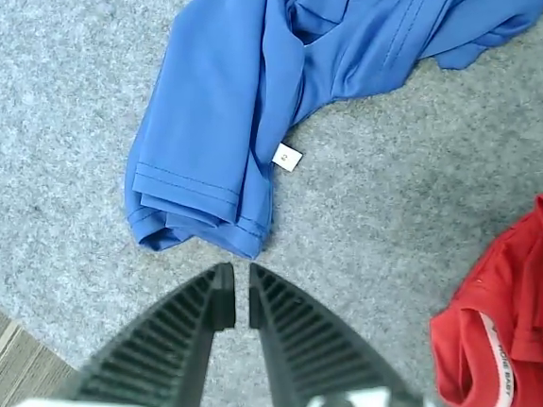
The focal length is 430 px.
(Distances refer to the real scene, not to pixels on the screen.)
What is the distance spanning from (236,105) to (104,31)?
0.09 meters

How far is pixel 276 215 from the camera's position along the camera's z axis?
0.23 meters

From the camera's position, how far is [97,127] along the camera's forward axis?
23.3 cm

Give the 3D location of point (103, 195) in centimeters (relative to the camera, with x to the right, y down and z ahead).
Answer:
(-9.3, -0.5, 23.6)

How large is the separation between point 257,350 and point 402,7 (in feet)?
0.63

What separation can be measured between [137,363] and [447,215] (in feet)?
0.65

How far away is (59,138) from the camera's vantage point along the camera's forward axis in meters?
0.23

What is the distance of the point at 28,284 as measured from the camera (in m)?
0.24

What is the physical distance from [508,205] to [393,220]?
2.52 inches

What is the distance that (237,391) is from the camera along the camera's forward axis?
0.791ft

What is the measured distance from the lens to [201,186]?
0.697ft

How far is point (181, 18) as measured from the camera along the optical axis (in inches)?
8.45

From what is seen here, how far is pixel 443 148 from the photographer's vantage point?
0.24m

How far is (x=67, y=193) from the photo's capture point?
0.24 metres

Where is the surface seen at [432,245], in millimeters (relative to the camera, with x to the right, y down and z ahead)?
(87, 22, 238)

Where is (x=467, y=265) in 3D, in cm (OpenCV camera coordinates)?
(10.7, 3.4, 24.0)

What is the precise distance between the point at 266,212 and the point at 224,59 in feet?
0.26

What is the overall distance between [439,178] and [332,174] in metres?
0.06
